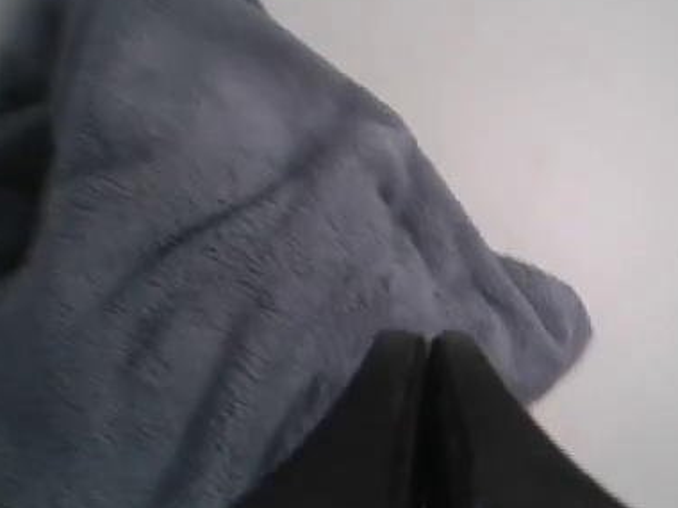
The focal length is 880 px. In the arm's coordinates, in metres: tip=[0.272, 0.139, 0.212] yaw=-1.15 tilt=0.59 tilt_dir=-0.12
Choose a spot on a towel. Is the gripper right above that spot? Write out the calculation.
Towel: at (148, 248)
Spot straight below the gripper: (283, 384)
Offset right in the picture ~ -0.032 m
Offset up in the picture ~ 0.032 m
Picture right, in the arm's axes = (cos(yaw), sin(yaw)) = (cos(-1.15), sin(-1.15)) = (0.408, -0.913)
Picture up, in the arm's axes = (-sin(yaw), cos(yaw)) = (0.913, 0.408)
Move = offset right * picture right + offset up * picture up = -0.032 * (0.408, -0.913) + 0.032 * (0.913, 0.408) = (0.016, 0.042) m
Goal = tip + move = (0.272, 0.139) + (0.016, 0.042) = (0.288, 0.181) m
Length of the move = sqrt(0.016**2 + 0.042**2) = 0.045 m
Lined up (within 0.02 m)? 0.045 >= 0.02, so no
